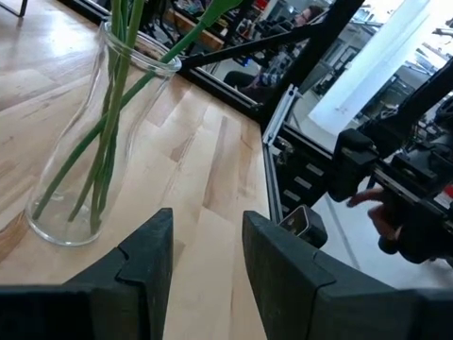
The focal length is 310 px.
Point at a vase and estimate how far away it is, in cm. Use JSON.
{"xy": [78, 187], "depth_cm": 20.2}
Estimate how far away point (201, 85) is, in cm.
70.4
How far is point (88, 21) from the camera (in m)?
0.664
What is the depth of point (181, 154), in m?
0.409
